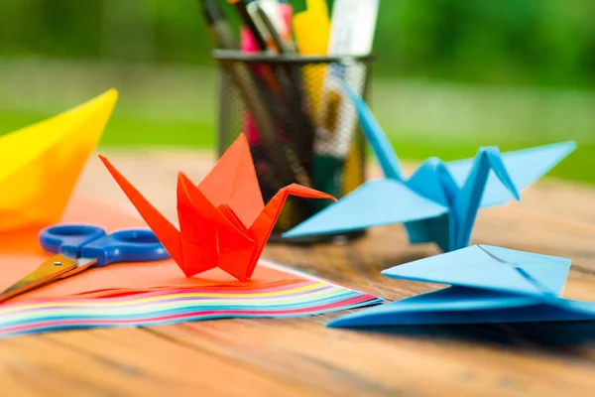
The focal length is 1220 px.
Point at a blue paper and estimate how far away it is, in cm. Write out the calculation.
Location: (431, 190)
Edge pixels: (283, 235), (574, 148)
Size in pixels = sqrt((574 - 283)^2 + (235 - 148)^2) = 304 px
Actual size: about 14.3 cm
Depth = focal length * actual size / size in pixels = 1220 * 14.3 / 304 = 57.4 cm
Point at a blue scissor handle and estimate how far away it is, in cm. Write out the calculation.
Location: (102, 243)
Edge pixels: (39, 237), (167, 251)
Size in pixels = sqrt((167 - 39)^2 + (251 - 237)^2) = 129 px
Actual size: about 5.8 cm
Depth = focal length * actual size / size in pixels = 1220 * 5.8 / 129 = 54.9 cm
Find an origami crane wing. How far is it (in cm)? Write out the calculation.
Location: (487, 270)
Edge pixels: (384, 270), (566, 272)
Size in pixels = sqrt((566 - 384)^2 + (272 - 270)^2) = 182 px
Actual size: about 7.1 cm
Depth = focal length * actual size / size in pixels = 1220 * 7.1 / 182 = 47.6 cm
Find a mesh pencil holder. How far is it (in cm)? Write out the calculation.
Location: (296, 127)
Edge pixels: (264, 54), (343, 236)
Size in pixels = sqrt((343 - 264)^2 + (236 - 54)^2) = 198 px
Actual size: about 10.3 cm
Depth = focal length * actual size / size in pixels = 1220 * 10.3 / 198 = 63.5 cm
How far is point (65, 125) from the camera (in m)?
0.598
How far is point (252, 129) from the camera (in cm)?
63.9
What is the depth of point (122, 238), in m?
0.563
